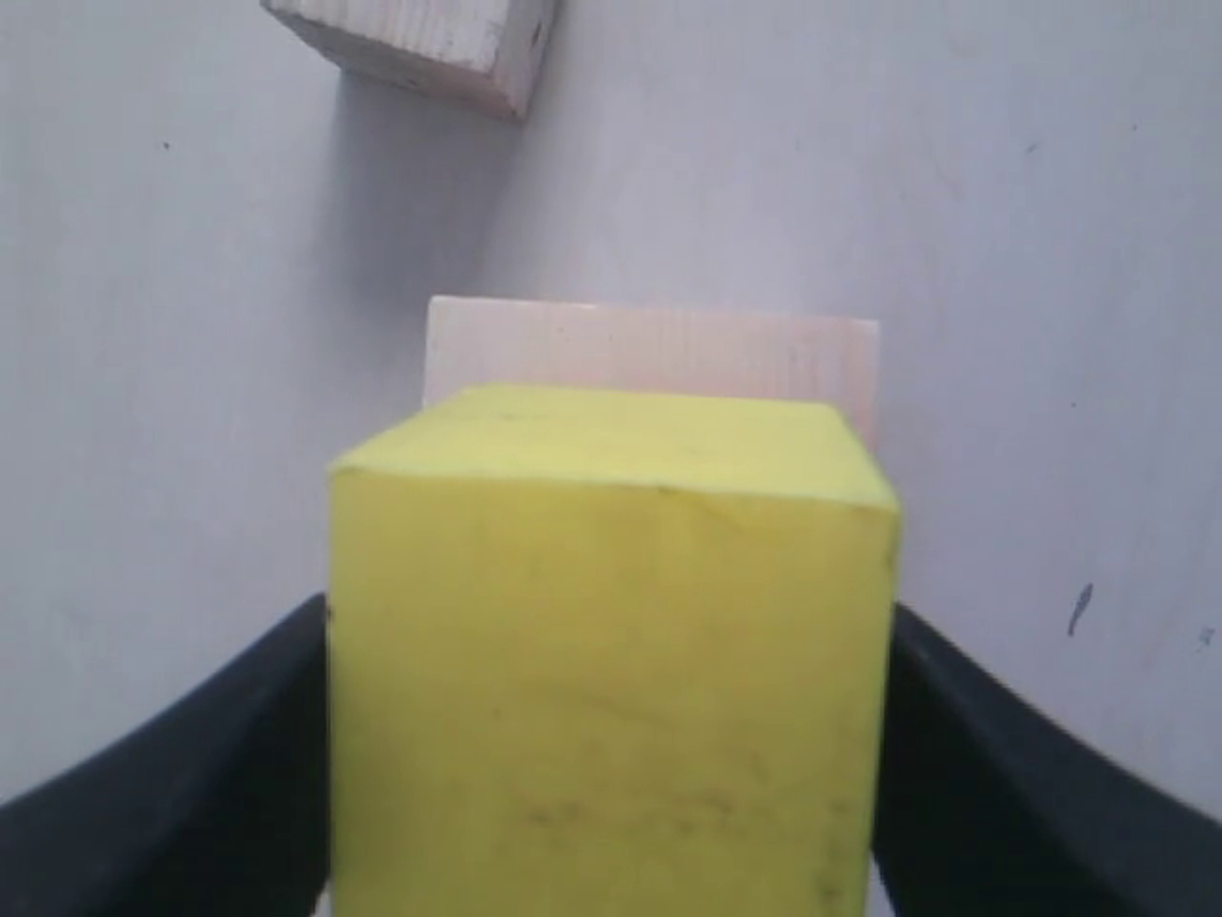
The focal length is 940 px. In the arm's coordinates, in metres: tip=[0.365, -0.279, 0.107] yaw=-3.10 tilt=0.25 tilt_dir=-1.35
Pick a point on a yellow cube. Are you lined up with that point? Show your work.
Yellow cube: pixel (613, 600)
Where the gripper would land: (620, 666)
Offset right in the picture ≈ 0.000 m
Offset up in the picture ≈ 0.019 m
Picture right, in the arm's axes = (cos(yaw), sin(yaw)) = (cos(-3.10), sin(-3.10)) = (-0.999, -0.042)
Picture up, in the arm's axes = (-sin(yaw), cos(yaw)) = (0.042, -0.999)
Move = offset right × picture right + offset up × picture up = 0.000 × (-0.999, -0.042) + 0.019 × (0.042, -0.999) = (0.001, -0.019) m
New position = tip + move = (0.365, -0.279) + (0.001, -0.019) = (0.366, -0.298) m
Distance to move = √(0.001² + (-0.019)²) = 0.019 m
Lined up (within 0.02 m)? 0.019 < 0.02, so yes
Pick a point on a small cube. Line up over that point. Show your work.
Small cube: pixel (472, 52)
Where the gripper would land: (620, 666)
Offset right in the picture ≈ -0.033 m
Offset up in the picture ≈ 0.095 m
Picture right, in the arm's axes = (cos(yaw), sin(yaw)) = (cos(-3.10), sin(-3.10)) = (-0.999, -0.042)
Picture up, in the arm's axes = (-sin(yaw), cos(yaw)) = (0.042, -0.999)
Move = offset right × picture right + offset up × picture up = -0.033 × (-0.999, -0.042) + 0.095 × (0.042, -0.999) = (0.037, -0.094) m
New position = tip + move = (0.365, -0.279) + (0.037, -0.094) = (0.402, -0.373) m
Distance to move = √(0.037² + (-0.094)²) = 0.101 m
Already lined up (within 0.02 m)? 0.101 ≥ 0.02, so no
